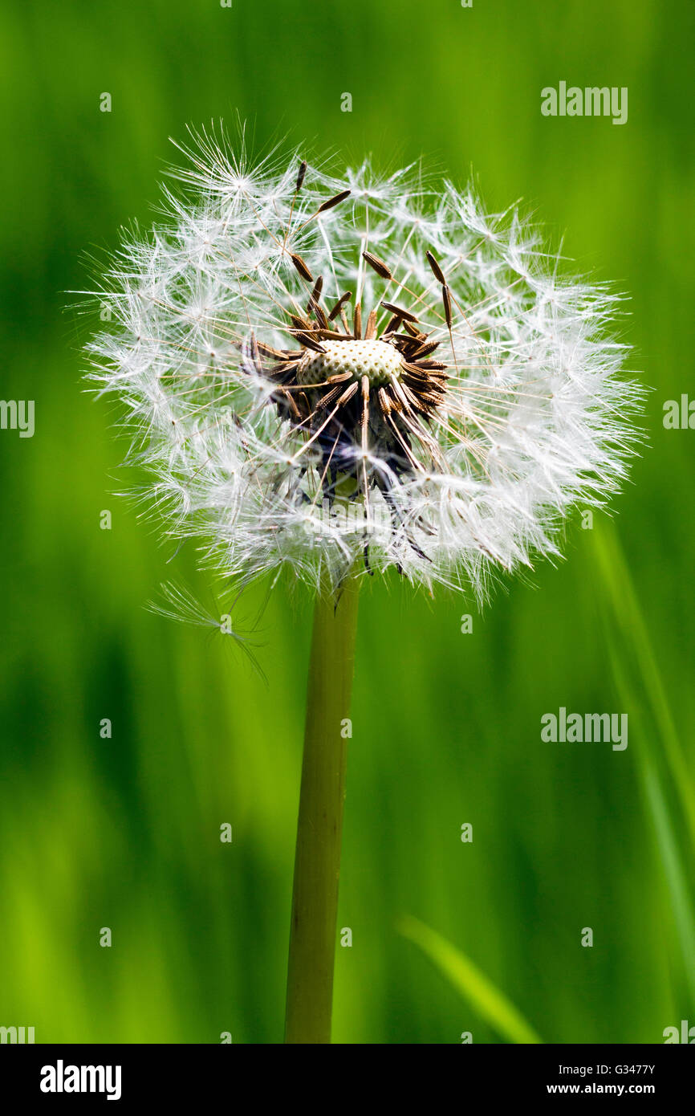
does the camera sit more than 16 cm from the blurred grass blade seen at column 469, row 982 Nope.
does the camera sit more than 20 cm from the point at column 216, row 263 Nope.
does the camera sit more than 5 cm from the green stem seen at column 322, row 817 Yep.
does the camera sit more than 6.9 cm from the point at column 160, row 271 Yep.
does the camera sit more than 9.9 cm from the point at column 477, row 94 Yep.
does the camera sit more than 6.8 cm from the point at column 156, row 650 Yep.
